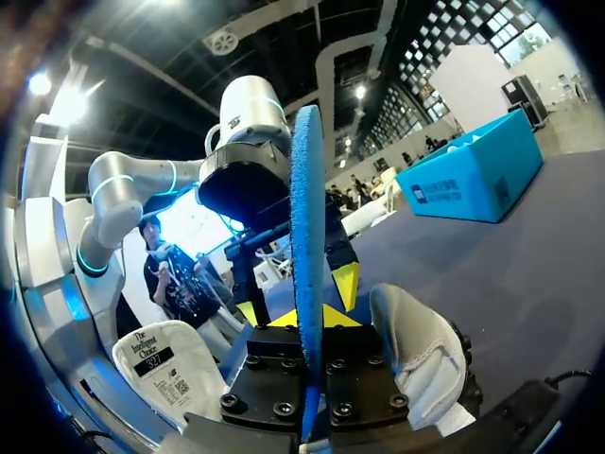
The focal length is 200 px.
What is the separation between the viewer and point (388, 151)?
658.1 centimetres

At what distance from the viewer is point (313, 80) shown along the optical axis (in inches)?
189.30

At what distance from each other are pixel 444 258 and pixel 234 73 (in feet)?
18.190

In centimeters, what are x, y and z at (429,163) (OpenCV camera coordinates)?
(24.0, -14.6, 35.2)

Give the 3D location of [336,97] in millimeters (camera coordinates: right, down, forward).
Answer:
(713, -4746, 5844)

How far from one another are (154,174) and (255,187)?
43.7cm

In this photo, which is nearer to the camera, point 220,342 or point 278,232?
point 278,232

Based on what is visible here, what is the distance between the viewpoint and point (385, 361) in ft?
0.211

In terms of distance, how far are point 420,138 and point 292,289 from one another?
7390 mm

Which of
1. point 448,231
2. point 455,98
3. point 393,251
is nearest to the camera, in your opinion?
point 448,231

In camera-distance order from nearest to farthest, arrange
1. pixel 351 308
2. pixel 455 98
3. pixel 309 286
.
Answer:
pixel 309 286 < pixel 351 308 < pixel 455 98

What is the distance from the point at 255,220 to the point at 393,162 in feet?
24.541

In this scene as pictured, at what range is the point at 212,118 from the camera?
433.3 centimetres

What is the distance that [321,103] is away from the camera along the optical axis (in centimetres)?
582.1

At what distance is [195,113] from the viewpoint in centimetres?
382.2

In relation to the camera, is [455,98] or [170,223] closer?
[170,223]

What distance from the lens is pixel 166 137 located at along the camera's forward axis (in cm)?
382.6

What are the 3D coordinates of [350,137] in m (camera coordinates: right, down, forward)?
(1.376, -3.796, 7.255)

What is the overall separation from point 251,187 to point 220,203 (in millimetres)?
32

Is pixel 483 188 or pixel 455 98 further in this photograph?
pixel 455 98

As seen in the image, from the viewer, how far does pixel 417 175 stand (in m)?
0.432

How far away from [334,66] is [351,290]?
6681 mm

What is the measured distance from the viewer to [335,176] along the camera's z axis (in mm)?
7037
